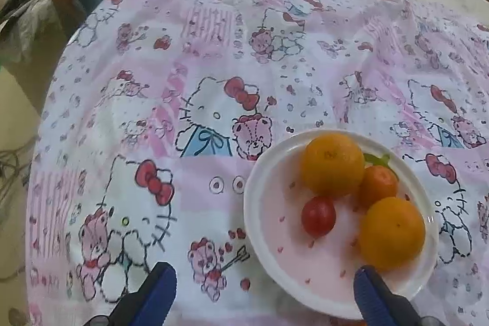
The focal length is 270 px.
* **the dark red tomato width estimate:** 0.032 m.
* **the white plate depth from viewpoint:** 0.233 m.
